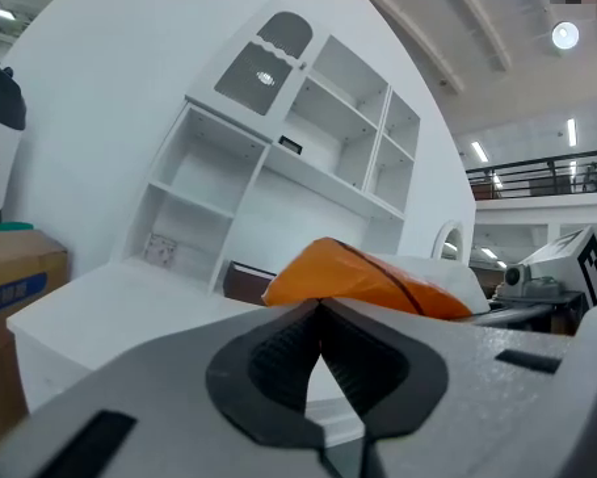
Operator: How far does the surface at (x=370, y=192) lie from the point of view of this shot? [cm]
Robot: 102.9 cm, roughly.
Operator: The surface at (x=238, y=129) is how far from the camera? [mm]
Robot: Depth: 528 mm.
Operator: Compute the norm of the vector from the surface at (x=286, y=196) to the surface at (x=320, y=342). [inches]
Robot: 31.1 in or so.
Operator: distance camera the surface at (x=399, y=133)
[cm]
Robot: 96.1 cm or so.
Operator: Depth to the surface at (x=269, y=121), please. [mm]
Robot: 544 mm, roughly.
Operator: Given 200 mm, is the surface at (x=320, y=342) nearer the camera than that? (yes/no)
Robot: yes
